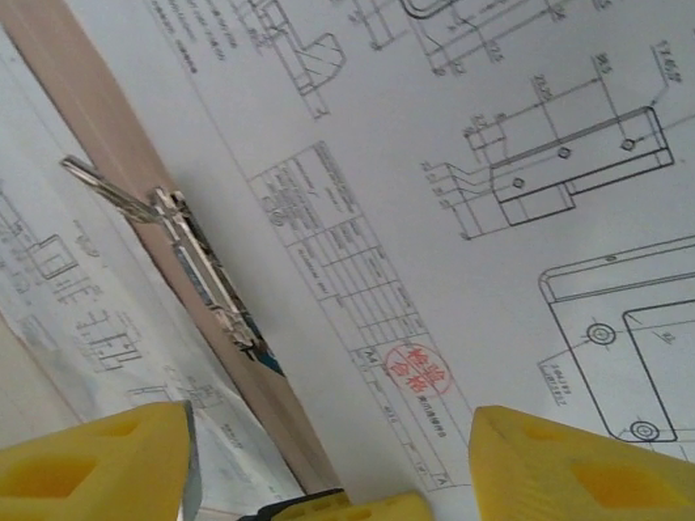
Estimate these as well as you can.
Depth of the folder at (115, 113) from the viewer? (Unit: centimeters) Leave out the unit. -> 19.9
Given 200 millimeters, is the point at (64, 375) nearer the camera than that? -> no
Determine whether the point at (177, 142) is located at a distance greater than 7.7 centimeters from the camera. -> yes
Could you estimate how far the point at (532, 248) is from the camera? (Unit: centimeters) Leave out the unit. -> 14.7
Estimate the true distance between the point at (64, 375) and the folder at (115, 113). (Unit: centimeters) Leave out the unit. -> 24.4
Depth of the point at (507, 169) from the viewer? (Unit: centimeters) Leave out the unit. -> 13.9
